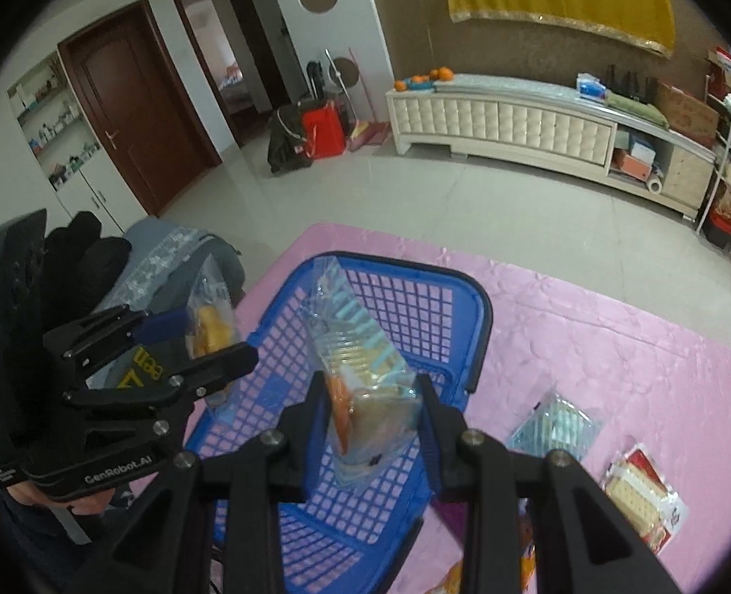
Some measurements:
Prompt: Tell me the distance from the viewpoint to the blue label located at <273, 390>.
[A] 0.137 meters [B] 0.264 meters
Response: [B]

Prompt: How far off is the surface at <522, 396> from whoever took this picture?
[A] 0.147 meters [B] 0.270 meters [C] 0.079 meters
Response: [B]

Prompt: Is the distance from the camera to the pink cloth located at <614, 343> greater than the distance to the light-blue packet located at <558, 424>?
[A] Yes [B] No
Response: [A]

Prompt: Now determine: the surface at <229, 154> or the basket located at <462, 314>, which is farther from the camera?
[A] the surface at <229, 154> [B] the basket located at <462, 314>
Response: [A]

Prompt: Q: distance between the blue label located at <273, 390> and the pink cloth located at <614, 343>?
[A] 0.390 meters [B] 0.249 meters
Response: [A]

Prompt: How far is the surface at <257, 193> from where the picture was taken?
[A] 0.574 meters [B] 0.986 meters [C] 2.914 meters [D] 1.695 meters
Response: [D]

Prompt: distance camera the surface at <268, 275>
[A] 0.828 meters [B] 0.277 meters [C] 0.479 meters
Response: [C]

